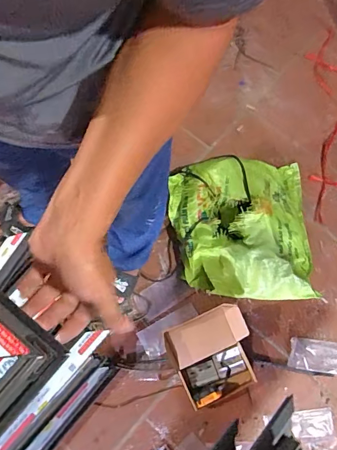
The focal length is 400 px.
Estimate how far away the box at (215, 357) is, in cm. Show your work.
Endpoints: (197, 316), (234, 393)
Actual size ~ 24.5 cm
Size in the image = sqrt((234 - 197)**2 + (393 - 316)**2) = 85 px
Distance = focal length * actual size / size in the image = 400 * 24.5 / 85 = 115.3 cm
